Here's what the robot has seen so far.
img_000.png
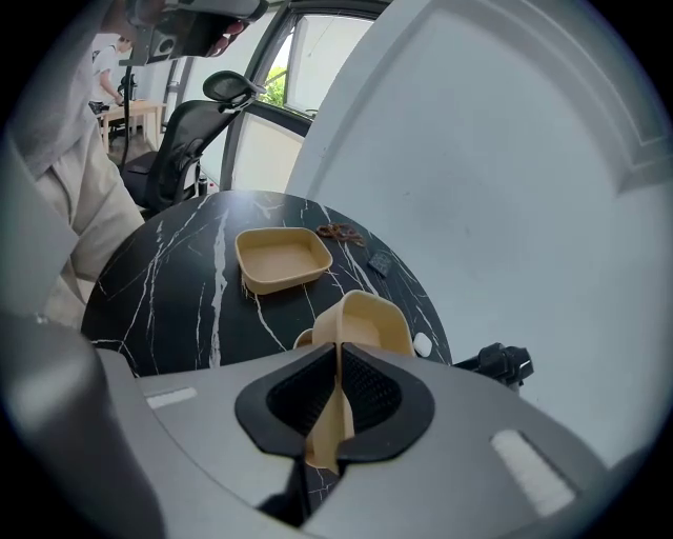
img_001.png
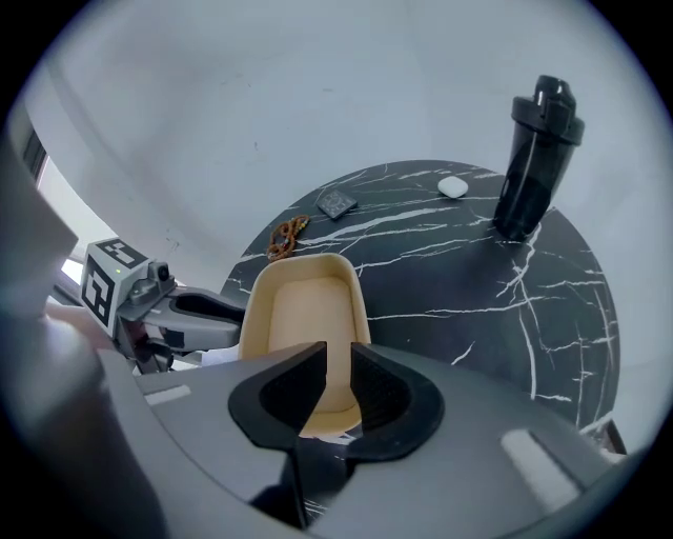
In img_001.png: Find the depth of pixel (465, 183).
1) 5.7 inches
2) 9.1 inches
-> 2
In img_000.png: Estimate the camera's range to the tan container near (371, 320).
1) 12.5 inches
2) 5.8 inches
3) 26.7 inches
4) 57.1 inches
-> 2
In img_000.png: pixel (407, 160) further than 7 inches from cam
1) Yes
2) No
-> 1
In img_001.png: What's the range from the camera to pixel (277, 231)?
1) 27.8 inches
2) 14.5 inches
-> 2
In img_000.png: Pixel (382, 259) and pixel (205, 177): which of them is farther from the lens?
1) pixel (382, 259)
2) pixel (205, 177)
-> 2
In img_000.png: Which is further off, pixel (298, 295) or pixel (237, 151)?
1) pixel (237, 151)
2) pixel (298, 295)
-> 1
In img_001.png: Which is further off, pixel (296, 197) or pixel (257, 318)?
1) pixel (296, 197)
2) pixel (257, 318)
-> 1
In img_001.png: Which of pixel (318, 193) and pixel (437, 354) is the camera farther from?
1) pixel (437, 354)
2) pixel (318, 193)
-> 2
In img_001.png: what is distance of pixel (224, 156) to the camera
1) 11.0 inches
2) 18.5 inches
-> 1
